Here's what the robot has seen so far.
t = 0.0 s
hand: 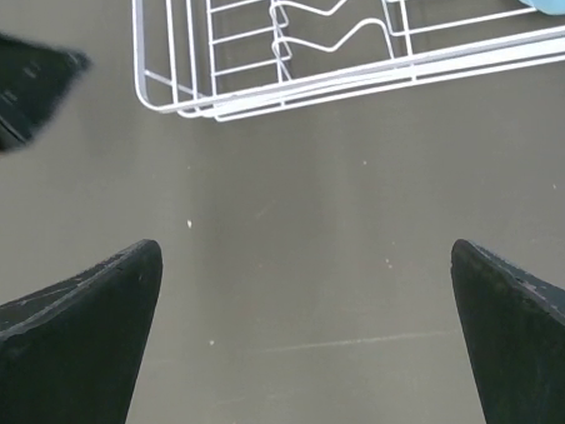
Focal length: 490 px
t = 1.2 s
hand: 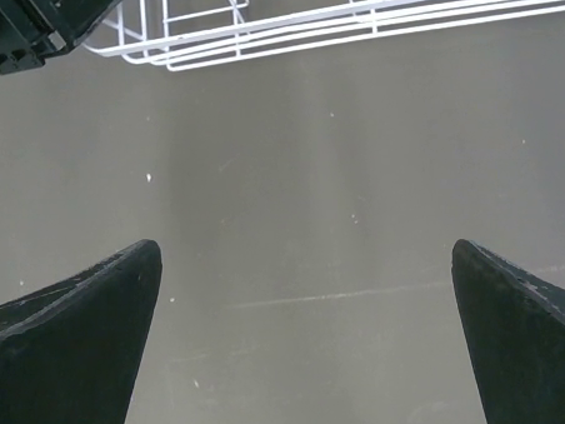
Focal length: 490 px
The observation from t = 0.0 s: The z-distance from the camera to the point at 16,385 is 3.2 inches.
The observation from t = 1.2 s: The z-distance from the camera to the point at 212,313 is 16.4 inches.
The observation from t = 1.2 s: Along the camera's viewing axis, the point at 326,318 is 15.4 inches out.
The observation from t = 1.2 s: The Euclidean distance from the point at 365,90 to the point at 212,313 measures 8.7 inches.
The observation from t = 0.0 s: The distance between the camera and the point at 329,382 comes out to 15.9 inches.
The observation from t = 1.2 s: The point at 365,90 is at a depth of 15.2 inches.
